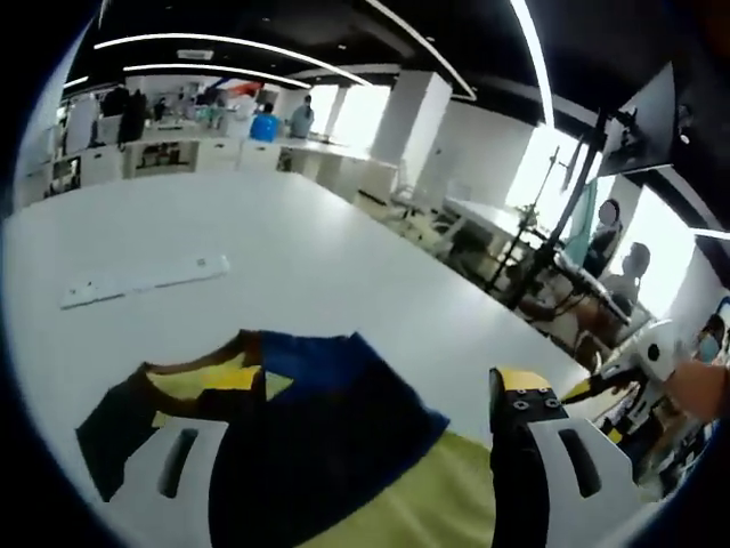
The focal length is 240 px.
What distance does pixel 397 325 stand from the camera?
12.53 inches

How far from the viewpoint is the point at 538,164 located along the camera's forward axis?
3.16m

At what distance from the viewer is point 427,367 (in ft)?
0.88

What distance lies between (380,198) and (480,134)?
2.38 meters

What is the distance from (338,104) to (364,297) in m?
6.07

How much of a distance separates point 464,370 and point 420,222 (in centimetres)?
320.3

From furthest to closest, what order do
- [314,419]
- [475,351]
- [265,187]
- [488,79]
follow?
[488,79] → [265,187] → [475,351] → [314,419]

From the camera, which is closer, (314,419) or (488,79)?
(314,419)

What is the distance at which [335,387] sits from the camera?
0.20 meters

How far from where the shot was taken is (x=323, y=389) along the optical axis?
199 millimetres

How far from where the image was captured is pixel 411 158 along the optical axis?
3.75 metres

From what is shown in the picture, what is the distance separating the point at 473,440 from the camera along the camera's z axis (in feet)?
0.60

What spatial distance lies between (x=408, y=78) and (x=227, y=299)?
4.42m

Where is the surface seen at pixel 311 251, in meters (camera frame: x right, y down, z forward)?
(-0.111, -0.034, 0.413)

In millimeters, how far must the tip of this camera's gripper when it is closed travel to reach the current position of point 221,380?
78

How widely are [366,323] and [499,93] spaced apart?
4.62m

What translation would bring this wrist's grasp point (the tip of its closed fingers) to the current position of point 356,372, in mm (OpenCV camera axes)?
(-16, 50, 101)

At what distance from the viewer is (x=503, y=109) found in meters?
3.19

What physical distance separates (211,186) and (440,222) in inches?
85.08

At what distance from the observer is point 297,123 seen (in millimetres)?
3232

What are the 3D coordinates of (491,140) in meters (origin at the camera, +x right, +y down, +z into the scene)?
(2.074, -2.333, 3.544)

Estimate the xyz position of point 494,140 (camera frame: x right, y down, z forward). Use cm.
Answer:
(212.7, -232.4, 350.6)

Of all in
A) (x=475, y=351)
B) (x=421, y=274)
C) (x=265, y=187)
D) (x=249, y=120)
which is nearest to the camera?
(x=475, y=351)

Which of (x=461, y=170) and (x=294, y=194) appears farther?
(x=461, y=170)

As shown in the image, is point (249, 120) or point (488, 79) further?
point (488, 79)

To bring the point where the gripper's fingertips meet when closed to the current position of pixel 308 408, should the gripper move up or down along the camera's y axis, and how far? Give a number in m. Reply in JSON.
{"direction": "down", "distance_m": 0.066}

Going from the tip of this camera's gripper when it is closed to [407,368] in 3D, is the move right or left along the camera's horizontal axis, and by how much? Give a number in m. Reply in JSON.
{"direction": "right", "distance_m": 0.039}
